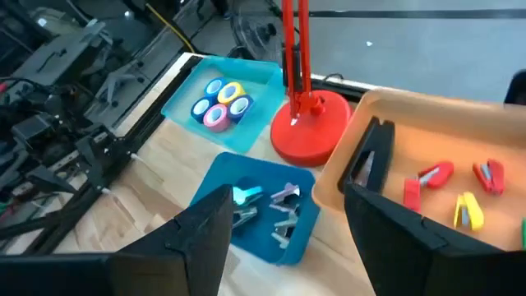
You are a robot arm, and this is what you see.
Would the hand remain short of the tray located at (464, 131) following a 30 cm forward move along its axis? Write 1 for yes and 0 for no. 0
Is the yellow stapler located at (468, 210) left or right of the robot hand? Right, as far as I can tell.
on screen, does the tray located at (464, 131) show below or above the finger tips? In the photo, the tray located at (464, 131) is above the finger tips.
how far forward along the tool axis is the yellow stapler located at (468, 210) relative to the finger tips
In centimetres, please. 15.4 cm forward.
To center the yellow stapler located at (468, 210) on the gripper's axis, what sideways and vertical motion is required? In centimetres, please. Move the gripper 21.1 cm right and 11.0 cm down.
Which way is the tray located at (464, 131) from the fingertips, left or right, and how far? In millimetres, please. About 246 mm right, I think.
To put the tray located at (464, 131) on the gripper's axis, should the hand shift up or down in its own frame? To aim directly at the tray located at (464, 131), the end effector must shift, in its own frame, down.
